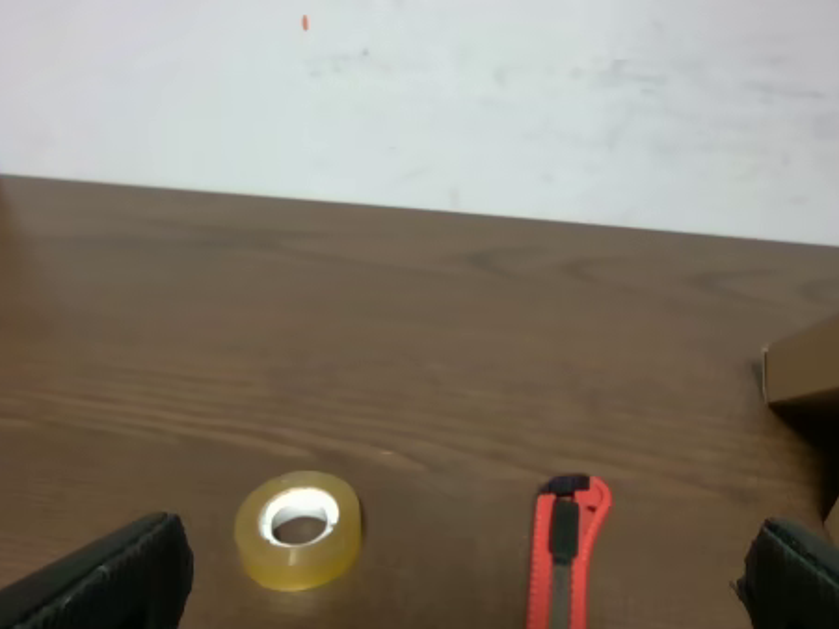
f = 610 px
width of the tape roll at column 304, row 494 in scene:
6 cm
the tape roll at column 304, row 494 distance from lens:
29 cm
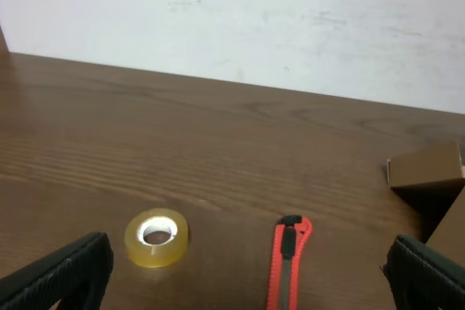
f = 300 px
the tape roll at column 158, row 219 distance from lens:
29 cm
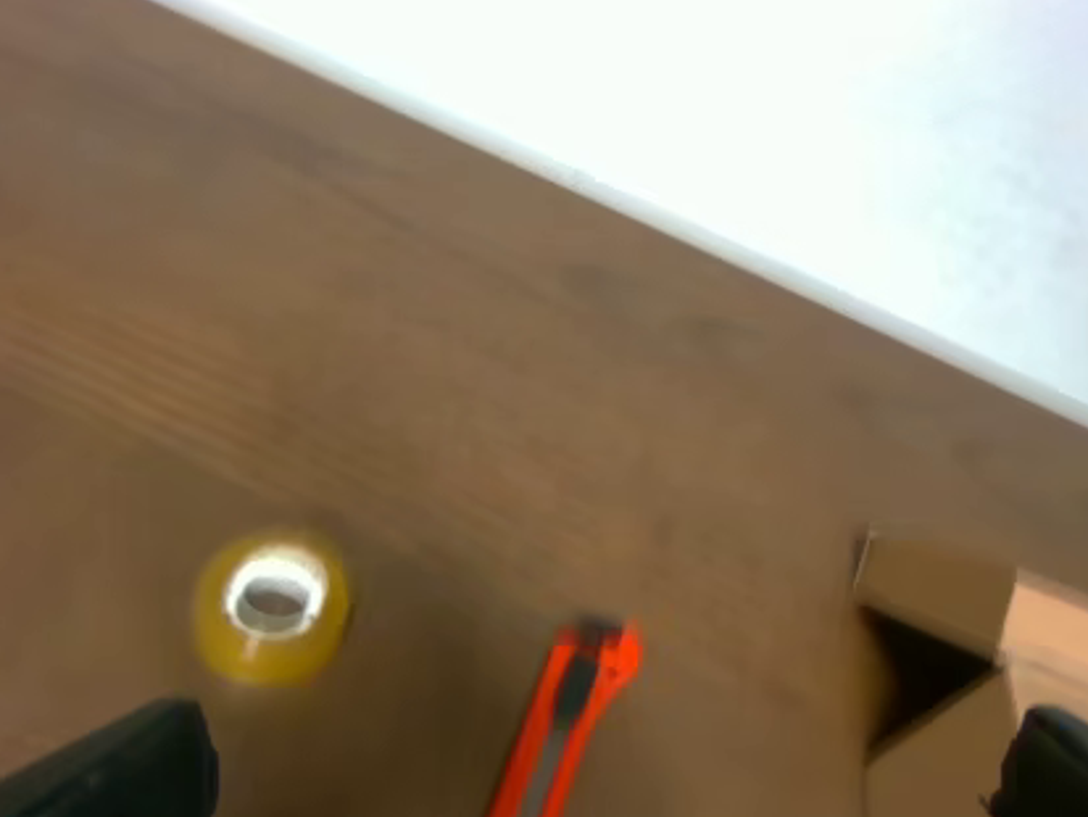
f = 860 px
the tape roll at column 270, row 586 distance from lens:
34 cm
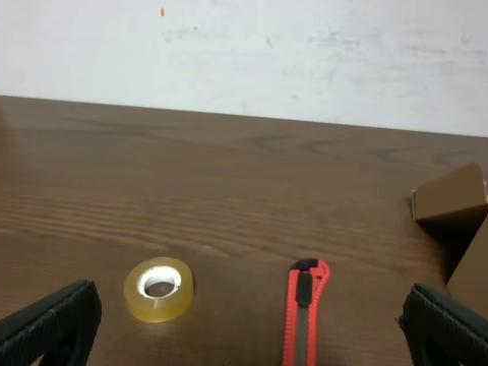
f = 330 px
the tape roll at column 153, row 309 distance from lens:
26 cm
